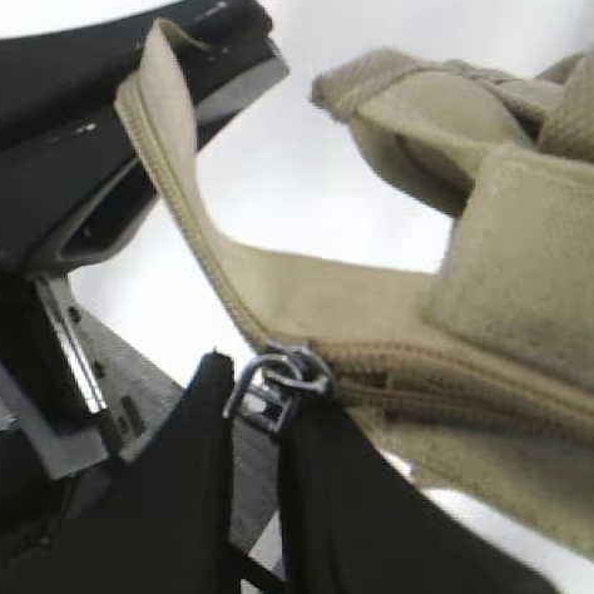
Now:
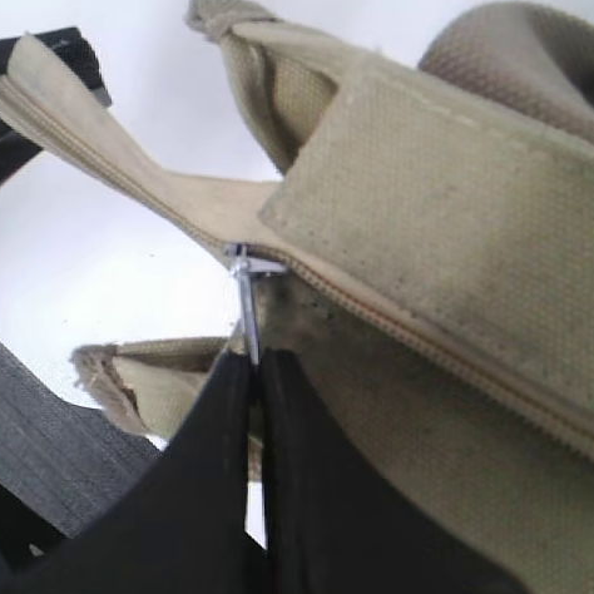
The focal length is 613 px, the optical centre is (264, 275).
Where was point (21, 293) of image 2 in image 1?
[148, 306]
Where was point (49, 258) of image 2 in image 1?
[171, 270]
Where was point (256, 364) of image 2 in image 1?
on the gripper
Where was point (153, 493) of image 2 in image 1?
on the gripper
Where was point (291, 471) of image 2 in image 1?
on the gripper
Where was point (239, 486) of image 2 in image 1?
on the gripper
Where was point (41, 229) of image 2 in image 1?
[161, 243]
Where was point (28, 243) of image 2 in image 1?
[149, 257]
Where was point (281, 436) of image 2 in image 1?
on the gripper
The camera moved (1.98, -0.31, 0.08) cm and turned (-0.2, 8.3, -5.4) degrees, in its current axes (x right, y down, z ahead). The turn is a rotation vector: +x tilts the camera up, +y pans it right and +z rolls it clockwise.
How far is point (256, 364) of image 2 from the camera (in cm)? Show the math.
In image 1: it moves with the camera, so can't triangulate
Estimated depth ≈ 11.3 cm
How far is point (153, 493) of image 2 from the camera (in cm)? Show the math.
In image 1: it moves with the camera, so can't triangulate
Estimated depth ≈ 7.5 cm
